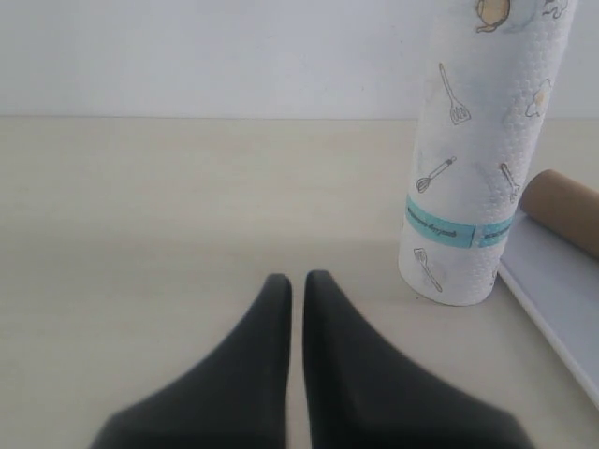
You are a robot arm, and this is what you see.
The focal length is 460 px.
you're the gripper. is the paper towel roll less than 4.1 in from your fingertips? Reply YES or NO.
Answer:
NO
